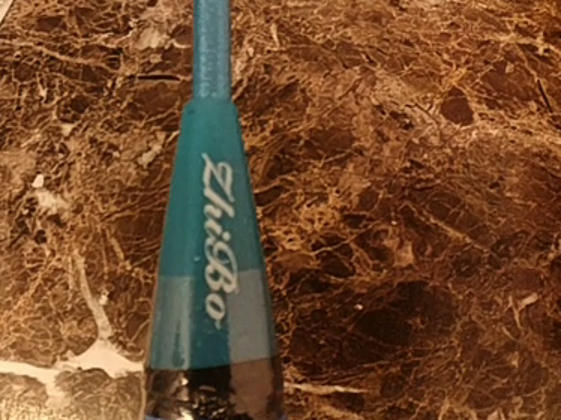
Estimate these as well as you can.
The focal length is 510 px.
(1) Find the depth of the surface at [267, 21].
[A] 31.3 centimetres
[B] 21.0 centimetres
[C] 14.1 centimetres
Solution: [B] 21.0 centimetres
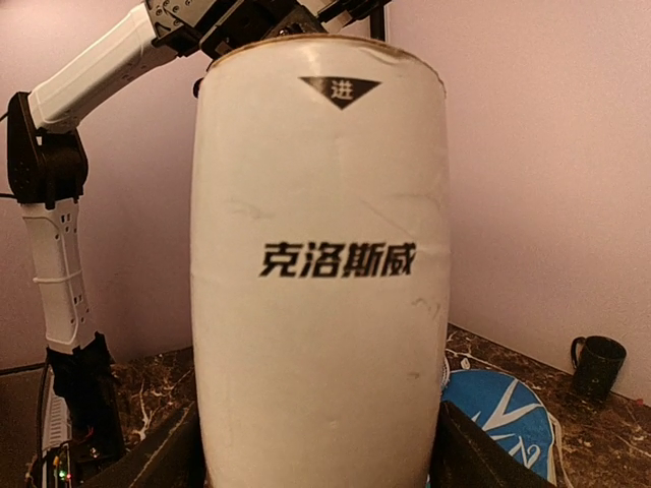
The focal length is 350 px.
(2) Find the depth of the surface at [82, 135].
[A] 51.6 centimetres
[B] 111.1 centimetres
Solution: [A] 51.6 centimetres
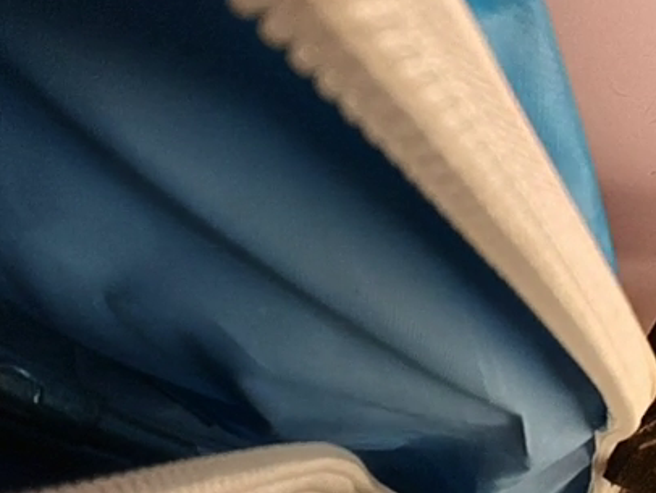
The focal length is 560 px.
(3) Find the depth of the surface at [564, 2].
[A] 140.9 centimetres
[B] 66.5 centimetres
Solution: [B] 66.5 centimetres
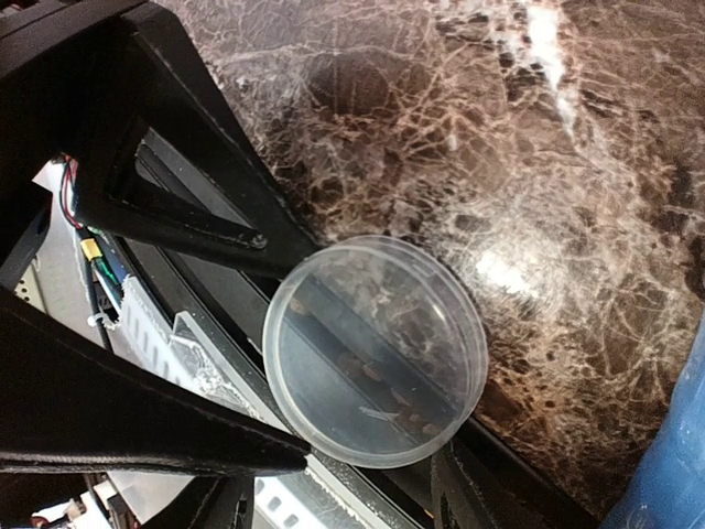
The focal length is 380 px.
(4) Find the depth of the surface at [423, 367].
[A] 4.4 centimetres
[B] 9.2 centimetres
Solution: [B] 9.2 centimetres
